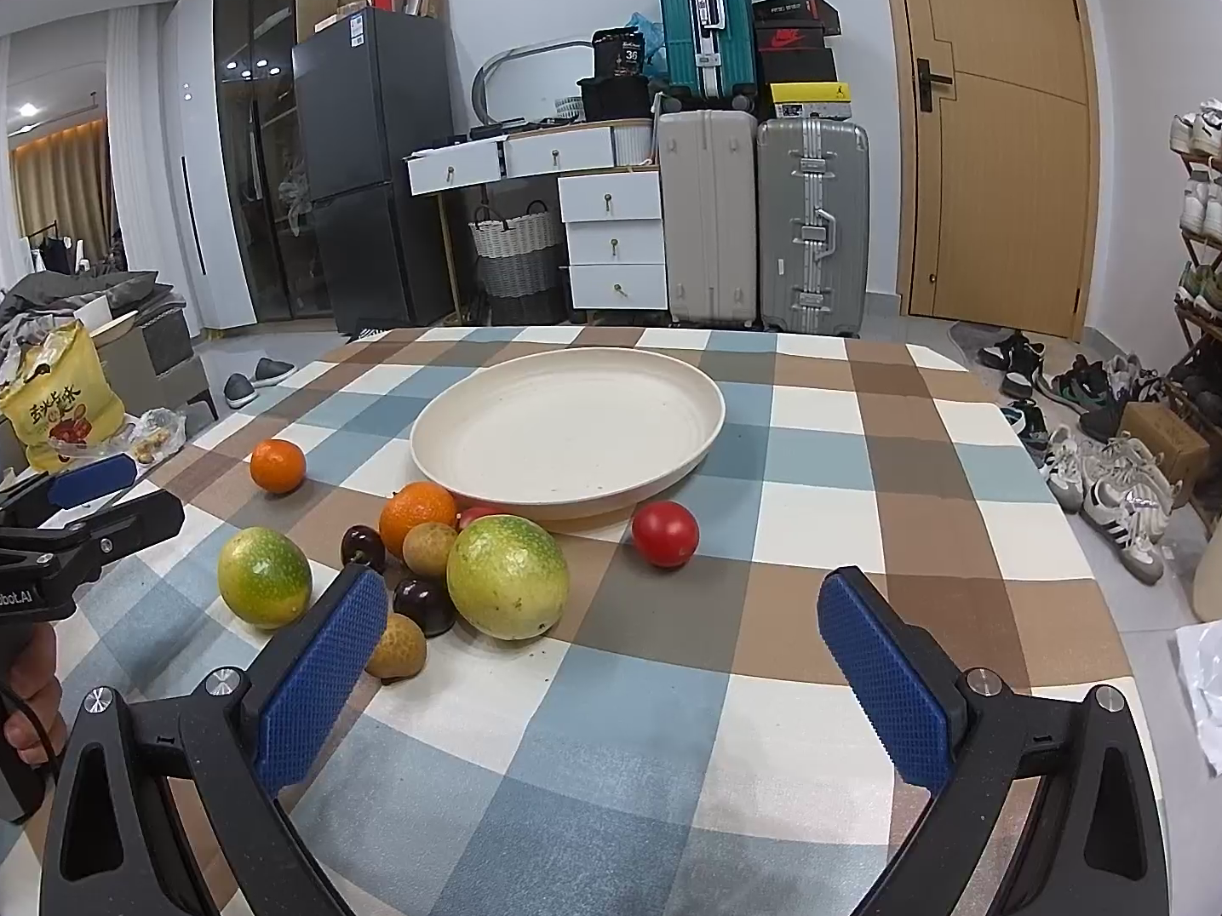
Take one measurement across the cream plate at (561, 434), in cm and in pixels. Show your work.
Actual size ≈ 21.2 cm
Edges: (417, 465), (723, 402)
Size in the image = √((723 - 417)² + (465 - 402)²) = 312 px
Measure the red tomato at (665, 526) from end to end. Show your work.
Actual size ≈ 3.3 cm
Edges: (665, 500), (665, 567)
Size in the image = 567 - 500 = 67 px
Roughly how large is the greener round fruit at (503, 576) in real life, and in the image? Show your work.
Actual size ≈ 5.2 cm
Edges: (447, 576), (568, 576)
Size in the image = 568 - 447 = 121 px
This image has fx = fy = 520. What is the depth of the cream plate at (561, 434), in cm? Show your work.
Depth = focal length × actual size / size in the image = 520 × 21.2 / 312 = 35.3 cm
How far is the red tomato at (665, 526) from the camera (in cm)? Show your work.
Depth = focal length × actual size / size in the image = 520 × 3.3 / 67 = 25.6 cm
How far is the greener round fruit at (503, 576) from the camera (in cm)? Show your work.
Depth = focal length × actual size / size in the image = 520 × 5.2 / 121 = 22.3 cm
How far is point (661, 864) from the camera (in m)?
0.131
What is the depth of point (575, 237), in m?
1.959
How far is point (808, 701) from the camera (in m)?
0.183
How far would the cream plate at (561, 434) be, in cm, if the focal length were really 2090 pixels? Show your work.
Depth = focal length × actual size / size in the image = 2090 × 21.2 / 312 = 142.0 cm
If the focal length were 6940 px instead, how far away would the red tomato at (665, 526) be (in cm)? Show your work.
Depth = focal length × actual size / size in the image = 6940 × 3.3 / 67 = 341.8 cm
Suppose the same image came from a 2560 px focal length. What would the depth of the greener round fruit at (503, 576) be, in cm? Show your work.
Depth = focal length × actual size / size in the image = 2560 × 5.2 / 121 = 110.0 cm
